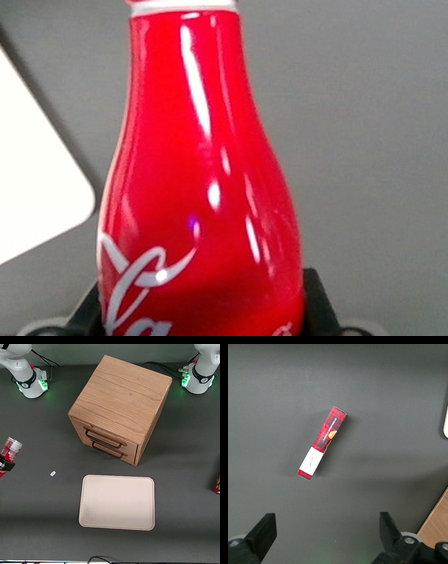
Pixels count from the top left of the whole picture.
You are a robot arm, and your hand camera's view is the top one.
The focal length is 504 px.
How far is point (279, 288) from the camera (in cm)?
11.3
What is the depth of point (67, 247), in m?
0.568
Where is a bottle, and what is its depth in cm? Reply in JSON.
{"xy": [198, 236], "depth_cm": 10.6}
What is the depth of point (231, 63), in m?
0.114
